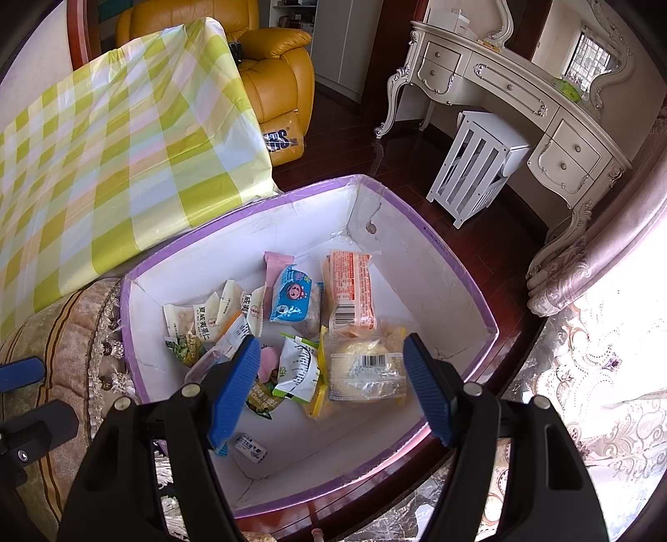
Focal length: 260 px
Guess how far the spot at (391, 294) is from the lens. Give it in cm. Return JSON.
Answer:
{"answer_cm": 34.5}
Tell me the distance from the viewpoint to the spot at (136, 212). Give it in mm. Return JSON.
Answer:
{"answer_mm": 199}
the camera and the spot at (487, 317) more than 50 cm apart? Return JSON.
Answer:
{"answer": false}
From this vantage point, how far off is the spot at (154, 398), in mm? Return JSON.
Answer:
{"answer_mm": 163}
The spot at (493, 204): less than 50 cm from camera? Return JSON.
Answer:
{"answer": false}
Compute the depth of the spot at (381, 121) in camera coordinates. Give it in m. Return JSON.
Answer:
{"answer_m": 1.380}
